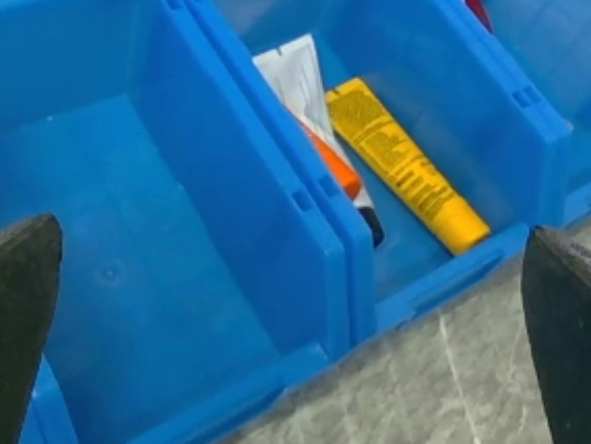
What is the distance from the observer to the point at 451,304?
51.9cm

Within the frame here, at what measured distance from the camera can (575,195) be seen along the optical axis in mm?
511

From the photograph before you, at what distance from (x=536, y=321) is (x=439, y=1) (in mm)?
380

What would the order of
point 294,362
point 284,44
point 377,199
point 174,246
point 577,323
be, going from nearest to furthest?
point 577,323 < point 294,362 < point 174,246 < point 377,199 < point 284,44

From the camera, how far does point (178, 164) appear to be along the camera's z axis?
0.497m

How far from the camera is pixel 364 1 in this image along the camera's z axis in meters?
0.539

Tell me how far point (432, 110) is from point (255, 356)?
0.646 feet

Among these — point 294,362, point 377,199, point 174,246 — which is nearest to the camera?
point 294,362

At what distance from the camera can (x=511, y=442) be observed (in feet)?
1.591

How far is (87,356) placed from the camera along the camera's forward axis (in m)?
0.444

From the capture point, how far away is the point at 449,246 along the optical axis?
51.8 centimetres

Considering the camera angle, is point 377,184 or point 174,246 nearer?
point 174,246

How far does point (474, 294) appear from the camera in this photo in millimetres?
527

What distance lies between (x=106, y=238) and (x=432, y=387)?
0.212 m

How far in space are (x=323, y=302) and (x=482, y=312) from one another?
0.162m

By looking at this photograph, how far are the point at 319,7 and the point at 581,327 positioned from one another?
475 millimetres

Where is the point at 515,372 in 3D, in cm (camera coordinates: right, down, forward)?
(13.7, 9.3, 50.7)

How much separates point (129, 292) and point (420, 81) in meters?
0.228

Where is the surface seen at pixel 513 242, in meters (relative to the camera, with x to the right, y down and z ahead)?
(0.131, 0.012, 0.483)

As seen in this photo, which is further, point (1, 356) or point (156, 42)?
point (156, 42)

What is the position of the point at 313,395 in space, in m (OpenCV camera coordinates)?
(0.010, 0.097, 0.468)

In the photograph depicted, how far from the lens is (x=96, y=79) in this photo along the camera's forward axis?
1.624 feet

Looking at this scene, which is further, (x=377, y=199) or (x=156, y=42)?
(x=377, y=199)
